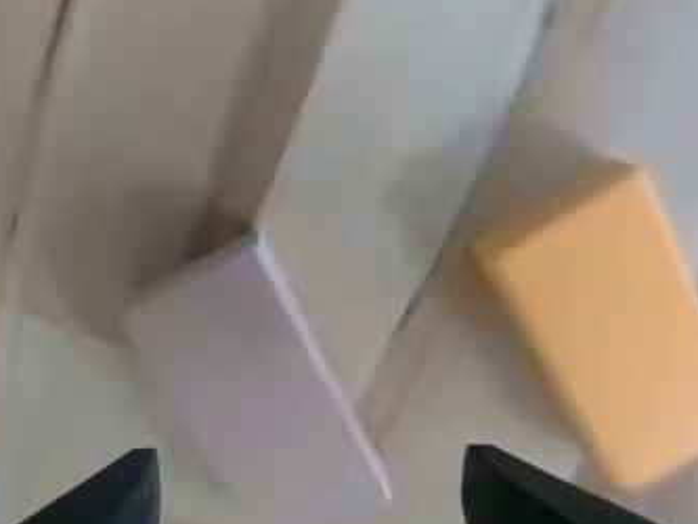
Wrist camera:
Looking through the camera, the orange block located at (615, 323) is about 13.2 cm away.
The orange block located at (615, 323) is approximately 3.2 cm in width.
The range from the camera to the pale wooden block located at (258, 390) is 14.9 cm.
